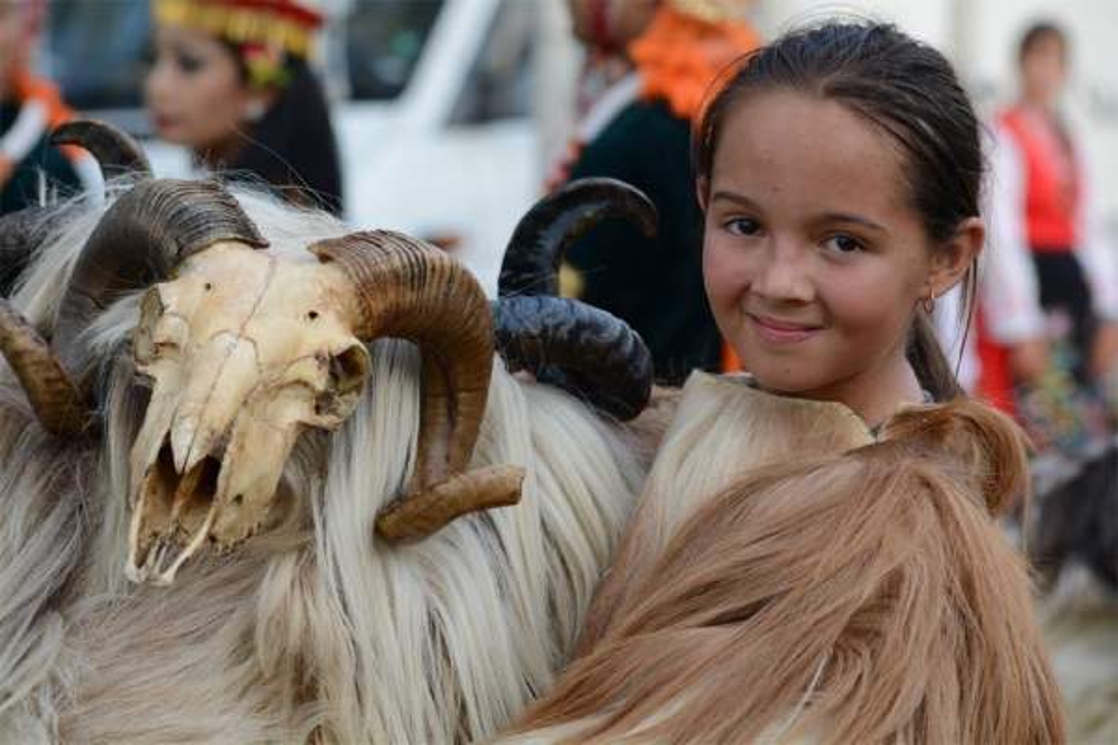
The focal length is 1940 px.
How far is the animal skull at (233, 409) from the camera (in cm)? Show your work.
Endpoints: (229, 241), (229, 548)
Physical size ≈ 35.0 cm
Size in the image = 548 - 241 = 307 px
Depth = focal length · physical size / size in the image = 1940 · 35.0 / 307 = 221.2 cm
